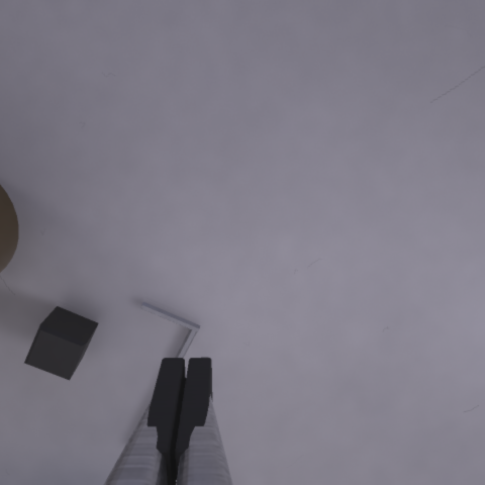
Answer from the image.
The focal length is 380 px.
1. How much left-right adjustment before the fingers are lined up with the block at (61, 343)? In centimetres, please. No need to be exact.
6 to the left
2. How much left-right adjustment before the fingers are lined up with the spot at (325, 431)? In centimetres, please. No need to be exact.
7 to the right
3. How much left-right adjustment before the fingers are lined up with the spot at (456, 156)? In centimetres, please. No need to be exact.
12 to the right
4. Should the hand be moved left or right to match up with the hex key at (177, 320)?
left
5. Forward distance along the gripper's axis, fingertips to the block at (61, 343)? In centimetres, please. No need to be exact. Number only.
6
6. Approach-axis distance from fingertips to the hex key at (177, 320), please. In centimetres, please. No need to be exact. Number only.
8
